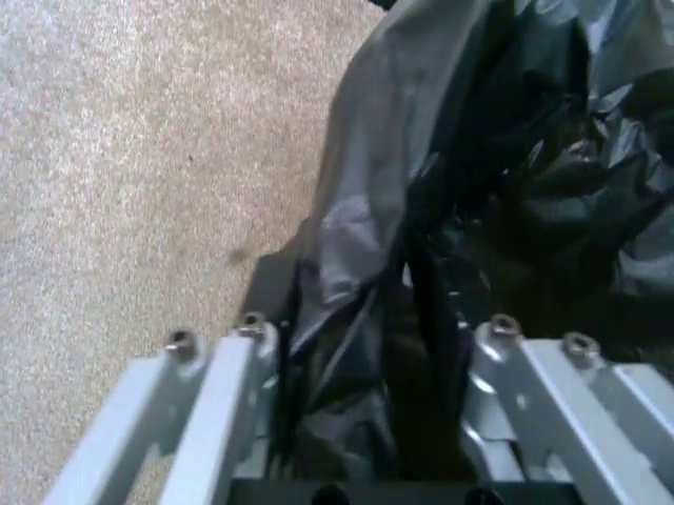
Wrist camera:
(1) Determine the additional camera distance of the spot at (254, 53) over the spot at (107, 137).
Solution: 66 mm
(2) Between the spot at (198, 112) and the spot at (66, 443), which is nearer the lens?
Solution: the spot at (66, 443)
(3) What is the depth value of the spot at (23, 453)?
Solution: 277 mm
